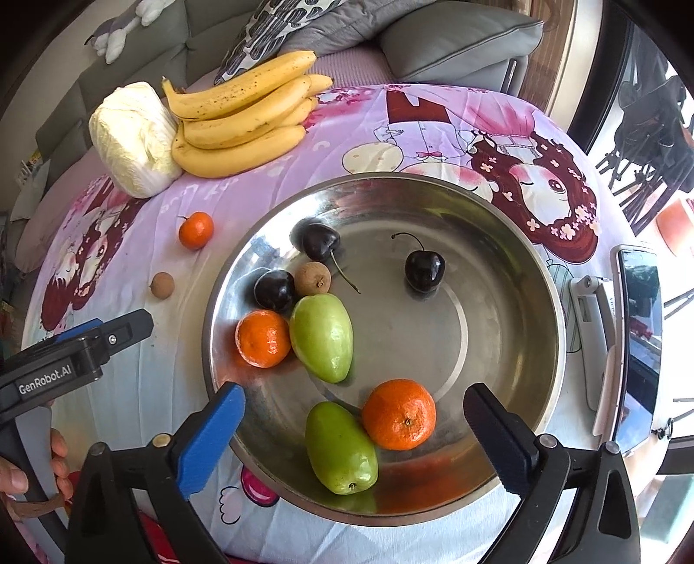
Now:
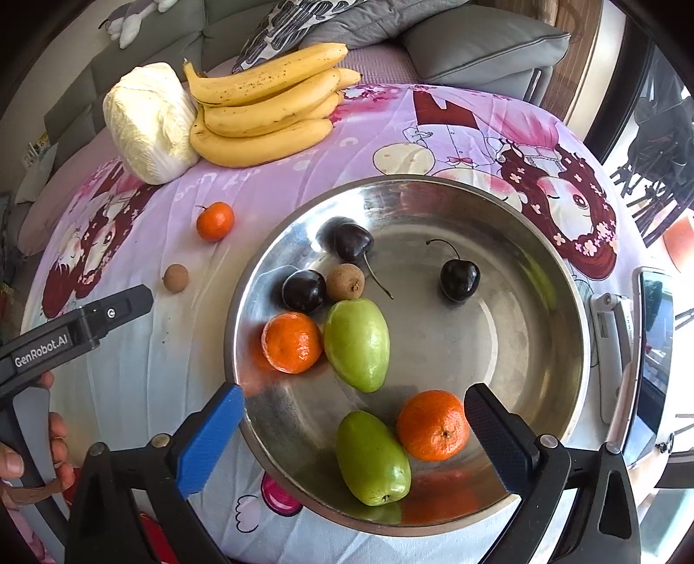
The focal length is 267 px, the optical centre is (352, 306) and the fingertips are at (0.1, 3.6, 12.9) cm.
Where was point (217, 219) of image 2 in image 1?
[196, 228]
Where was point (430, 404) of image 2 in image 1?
[391, 393]
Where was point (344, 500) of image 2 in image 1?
[317, 490]
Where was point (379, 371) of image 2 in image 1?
[341, 362]
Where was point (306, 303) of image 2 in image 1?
[276, 301]
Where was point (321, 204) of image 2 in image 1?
[289, 207]
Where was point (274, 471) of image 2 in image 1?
[250, 463]
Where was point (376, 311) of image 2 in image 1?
[338, 304]
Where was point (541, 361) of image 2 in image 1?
[514, 349]
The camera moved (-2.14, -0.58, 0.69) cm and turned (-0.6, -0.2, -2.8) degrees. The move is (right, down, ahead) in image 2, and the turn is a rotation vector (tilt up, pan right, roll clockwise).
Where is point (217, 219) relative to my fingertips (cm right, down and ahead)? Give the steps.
Match in image 1: (196, 228)
Lens distortion: too large to triangulate
Depth by eye ≈ 19.7 cm
Right of the camera ≈ -11.5 cm
Down from the camera ≈ -7.3 cm
Offset = (right, down, depth) - fingertips = (-11.5, -7.3, 19.7) - (0.1, 3.6, 12.9) = (-11.6, -10.9, 6.8) cm
Between the fingers? no
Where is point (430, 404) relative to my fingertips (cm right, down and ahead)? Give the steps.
Match in image 1: (391, 393)
Lens distortion: too large to triangulate
Depth by eye ≈ 12.5 cm
Right of the camera ≈ 4.0 cm
Down from the camera ≈ 5.0 cm
Offset = (right, down, depth) - fingertips = (4.0, 5.0, 12.5) - (0.1, 3.6, 12.9) = (3.9, 1.4, -0.4) cm
Between the fingers? maybe
